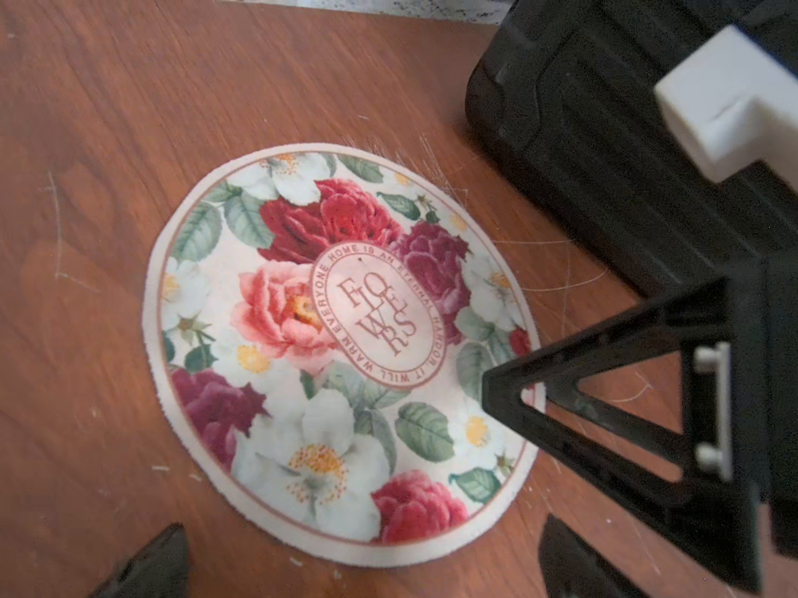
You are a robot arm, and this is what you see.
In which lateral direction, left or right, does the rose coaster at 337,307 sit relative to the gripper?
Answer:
left
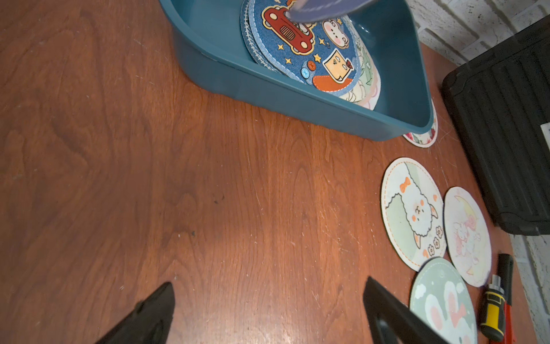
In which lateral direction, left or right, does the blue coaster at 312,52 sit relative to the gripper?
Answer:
right
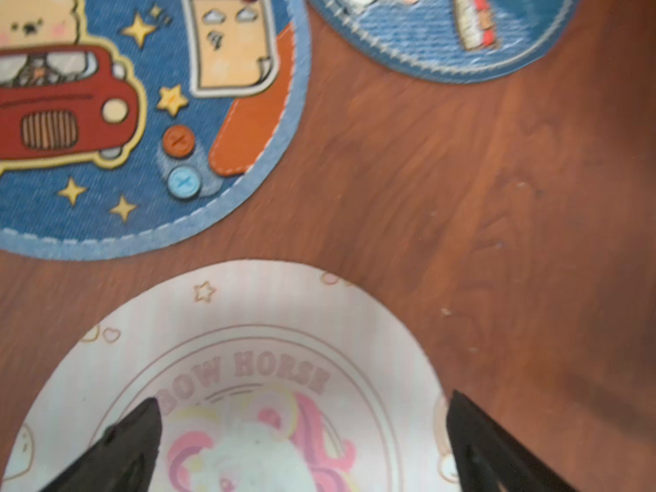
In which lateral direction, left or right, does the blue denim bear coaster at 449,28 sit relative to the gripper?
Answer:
right
